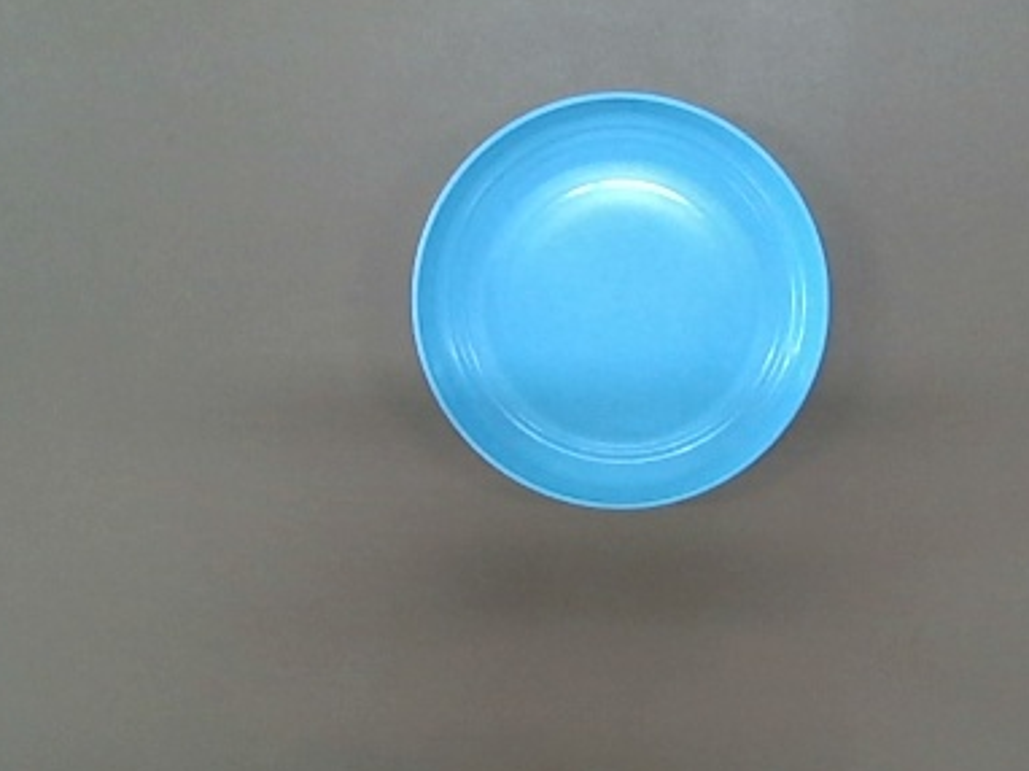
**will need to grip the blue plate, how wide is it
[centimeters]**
About 19.7cm across.

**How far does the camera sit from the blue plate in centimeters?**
It's roughly 51.0cm from the lens.

